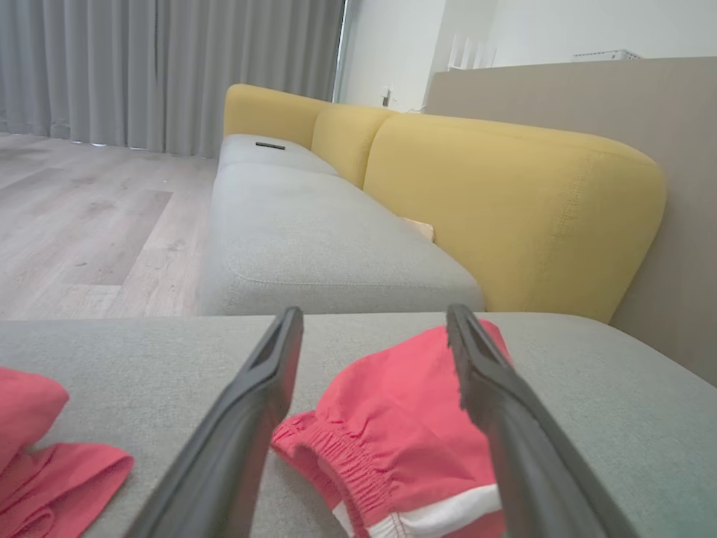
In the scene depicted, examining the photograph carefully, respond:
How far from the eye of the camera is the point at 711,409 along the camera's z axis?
41.5cm

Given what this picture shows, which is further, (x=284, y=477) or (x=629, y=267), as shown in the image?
(x=629, y=267)

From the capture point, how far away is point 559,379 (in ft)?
1.32

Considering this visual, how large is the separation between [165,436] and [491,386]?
0.25m

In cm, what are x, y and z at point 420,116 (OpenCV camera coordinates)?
(23.3, -57.0, 137.6)

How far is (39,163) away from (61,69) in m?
1.14

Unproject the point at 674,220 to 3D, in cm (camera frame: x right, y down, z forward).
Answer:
(69.0, -10.8, 75.8)

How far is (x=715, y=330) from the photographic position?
0.68 meters

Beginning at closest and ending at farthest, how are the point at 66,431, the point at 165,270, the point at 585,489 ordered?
the point at 585,489
the point at 66,431
the point at 165,270

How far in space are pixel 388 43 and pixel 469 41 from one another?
2.441ft

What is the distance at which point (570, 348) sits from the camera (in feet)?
1.62

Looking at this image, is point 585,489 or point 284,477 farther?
point 284,477

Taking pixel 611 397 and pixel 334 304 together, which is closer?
pixel 611 397

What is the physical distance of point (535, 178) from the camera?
0.75 meters

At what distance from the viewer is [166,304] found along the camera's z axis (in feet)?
3.54

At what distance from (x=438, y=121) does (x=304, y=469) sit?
122.4 centimetres

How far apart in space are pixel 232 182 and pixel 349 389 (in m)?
1.05

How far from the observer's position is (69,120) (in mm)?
2949

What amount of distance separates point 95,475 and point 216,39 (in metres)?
3.64

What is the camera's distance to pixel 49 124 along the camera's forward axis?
9.597 ft

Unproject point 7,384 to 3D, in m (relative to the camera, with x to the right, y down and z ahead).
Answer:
(-0.191, 0.063, 0.194)

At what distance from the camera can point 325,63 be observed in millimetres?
3382

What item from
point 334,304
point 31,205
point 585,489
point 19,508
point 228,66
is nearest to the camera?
point 585,489
